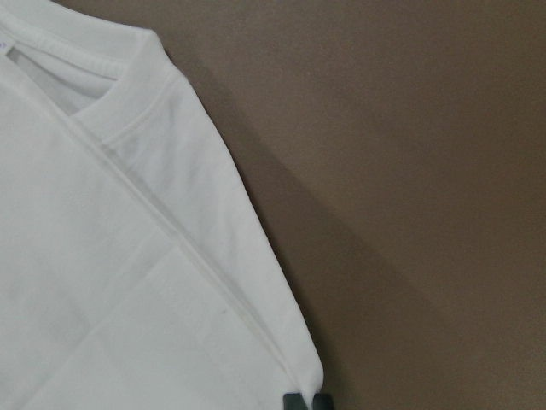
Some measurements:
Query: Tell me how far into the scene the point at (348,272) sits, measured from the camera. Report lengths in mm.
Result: I'd say 186 mm.
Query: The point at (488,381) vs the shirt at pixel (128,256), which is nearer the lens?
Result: The point at (488,381) is in front.
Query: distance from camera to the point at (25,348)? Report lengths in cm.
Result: Estimated at 21.5 cm.
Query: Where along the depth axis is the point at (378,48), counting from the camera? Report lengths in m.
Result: Depth: 0.184 m.
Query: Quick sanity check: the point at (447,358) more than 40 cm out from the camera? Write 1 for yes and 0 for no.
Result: 0
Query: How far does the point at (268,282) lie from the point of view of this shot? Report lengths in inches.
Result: That's 7.0 in.
